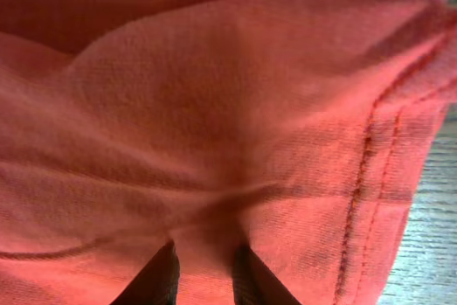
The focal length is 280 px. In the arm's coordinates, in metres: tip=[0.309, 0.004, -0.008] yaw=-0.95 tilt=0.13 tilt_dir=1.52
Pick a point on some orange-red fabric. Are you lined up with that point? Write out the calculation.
Orange-red fabric: at (146, 121)
Spot straight below the gripper: (204, 254)
Error right in the image ~ -0.019 m
Error up in the image ~ 0.046 m
Image right, in the arm's axes = (cos(yaw), sin(yaw)) = (cos(-0.95), sin(-0.95)) = (0.582, -0.813)
Image up, in the arm's axes = (-sin(yaw), cos(yaw)) = (0.813, 0.582)
Move = error right * image right + error up * image up = -0.019 * (0.582, -0.813) + 0.046 * (0.813, 0.582) = (0.026, 0.042) m
Target = tip + move = (0.309, 0.004) + (0.026, 0.042) = (0.335, 0.046) m
Length of the move = sqrt(0.026**2 + 0.042**2) = 0.049 m
Lined up (within 0.02 m)? 0.049 >= 0.02, so no
